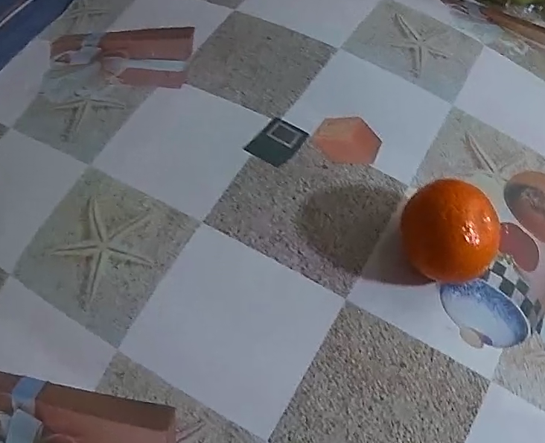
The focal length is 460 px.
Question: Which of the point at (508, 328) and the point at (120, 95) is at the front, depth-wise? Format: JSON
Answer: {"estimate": "point at (508, 328)"}

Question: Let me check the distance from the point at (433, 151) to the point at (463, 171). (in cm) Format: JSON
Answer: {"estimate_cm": 1.7}

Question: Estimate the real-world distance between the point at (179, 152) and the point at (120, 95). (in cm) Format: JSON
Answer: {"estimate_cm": 5.6}

